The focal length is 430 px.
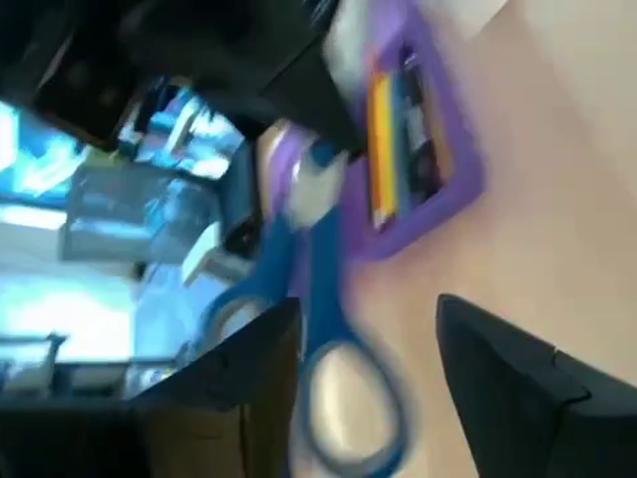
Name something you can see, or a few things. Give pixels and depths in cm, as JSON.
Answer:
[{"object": "translucent purple plastic supply box", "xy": [459, 148], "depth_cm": 29.9}]

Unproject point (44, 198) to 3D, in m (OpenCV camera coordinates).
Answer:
(-2.300, -0.339, 3.611)

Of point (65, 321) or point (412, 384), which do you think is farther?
point (65, 321)

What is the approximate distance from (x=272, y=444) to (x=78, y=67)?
6.37 inches

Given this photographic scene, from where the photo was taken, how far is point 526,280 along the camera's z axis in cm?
25.9

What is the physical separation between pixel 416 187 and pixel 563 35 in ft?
0.44

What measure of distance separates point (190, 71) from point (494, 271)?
0.714 ft

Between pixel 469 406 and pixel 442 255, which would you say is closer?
pixel 469 406

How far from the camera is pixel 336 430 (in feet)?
1.28

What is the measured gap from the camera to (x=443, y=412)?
29.5 centimetres

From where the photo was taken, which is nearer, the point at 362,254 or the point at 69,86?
the point at 69,86

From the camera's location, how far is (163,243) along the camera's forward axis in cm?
176.7

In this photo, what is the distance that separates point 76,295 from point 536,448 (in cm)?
448.8

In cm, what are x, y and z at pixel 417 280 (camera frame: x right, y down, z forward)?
(7.8, 3.3, 33.6)

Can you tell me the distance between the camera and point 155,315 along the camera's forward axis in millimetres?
3731

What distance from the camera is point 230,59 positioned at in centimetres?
15.0

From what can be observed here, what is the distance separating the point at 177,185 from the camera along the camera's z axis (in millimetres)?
1918

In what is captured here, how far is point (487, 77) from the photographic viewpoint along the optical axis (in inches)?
12.03
